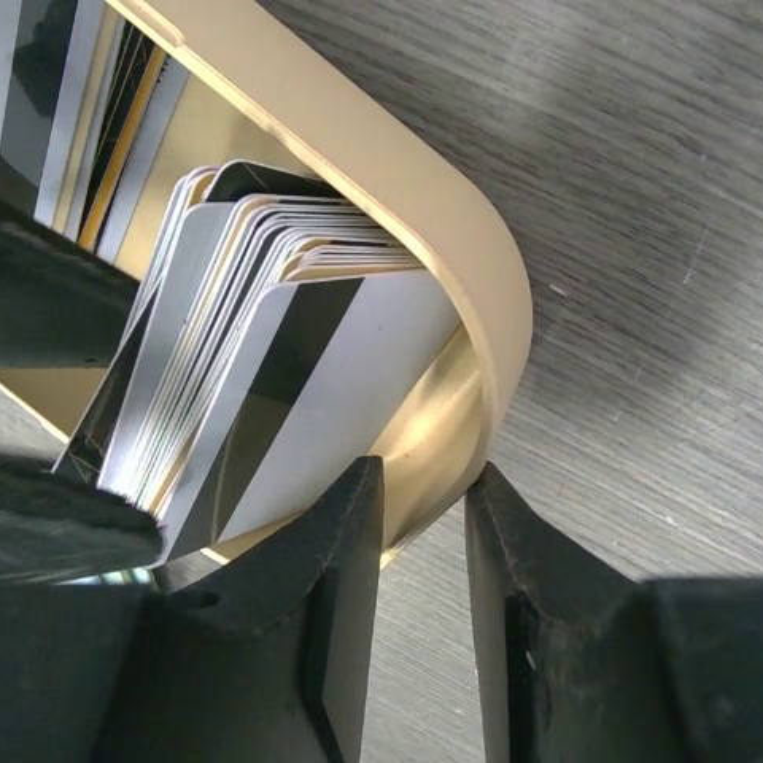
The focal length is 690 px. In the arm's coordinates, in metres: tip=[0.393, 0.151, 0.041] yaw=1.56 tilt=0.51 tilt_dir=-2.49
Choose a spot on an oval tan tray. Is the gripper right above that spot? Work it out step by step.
Oval tan tray: pixel (224, 38)
Where the gripper would land: (419, 473)
Error right in the picture ≈ -0.029 m
Error up in the picture ≈ 0.085 m
Picture right, in the arm's axes = (cos(yaw), sin(yaw)) = (cos(1.56), sin(1.56)) = (0.011, 1.000)
Picture up, in the arm's axes = (-sin(yaw), cos(yaw)) = (-1.000, 0.011)
Move = error right × picture right + error up × picture up = -0.029 × (0.011, 1.000) + 0.085 × (-1.000, 0.011) = (-0.085, -0.028) m
Target = tip + move = (0.393, 0.151) + (-0.085, -0.028) = (0.308, 0.123) m
Length of the move = √((-0.085)² + (-0.028)²) = 0.089 m
Lined up (within 0.02 m)? 0.089 ≥ 0.02, so no
